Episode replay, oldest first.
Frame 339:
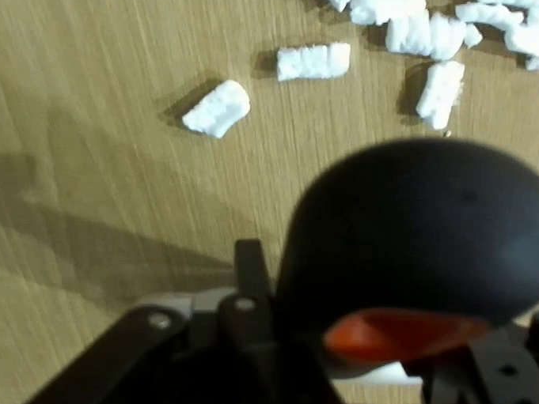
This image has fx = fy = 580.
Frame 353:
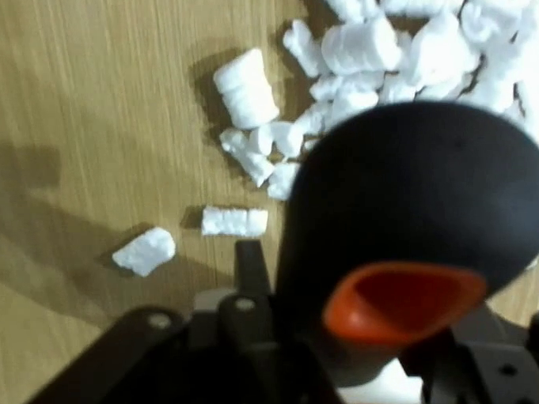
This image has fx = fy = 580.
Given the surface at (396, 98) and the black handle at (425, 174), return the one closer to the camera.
It looks like the black handle at (425, 174) is nearer.
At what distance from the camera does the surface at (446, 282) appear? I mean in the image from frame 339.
The depth is 87 millimeters.
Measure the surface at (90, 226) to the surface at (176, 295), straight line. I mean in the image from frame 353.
Approximately 60 millimeters.
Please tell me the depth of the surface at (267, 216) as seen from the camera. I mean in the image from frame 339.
314 millimeters, roughly.
